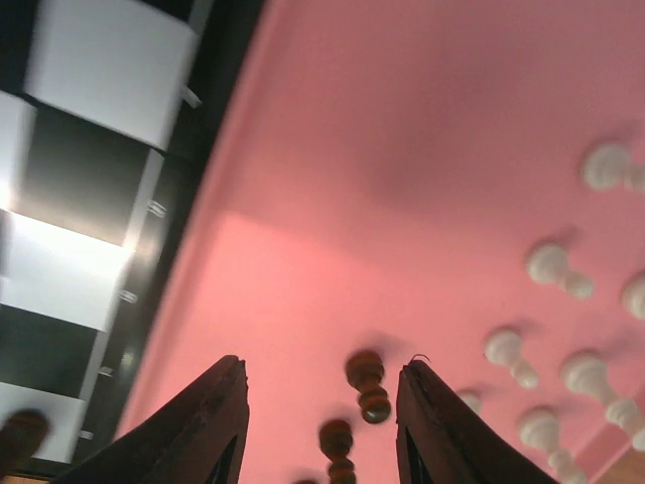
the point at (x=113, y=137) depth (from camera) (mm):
106
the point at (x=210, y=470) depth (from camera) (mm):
74
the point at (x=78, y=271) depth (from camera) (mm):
120
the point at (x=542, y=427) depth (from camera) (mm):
183
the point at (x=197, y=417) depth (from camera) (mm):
64
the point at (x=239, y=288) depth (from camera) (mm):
142
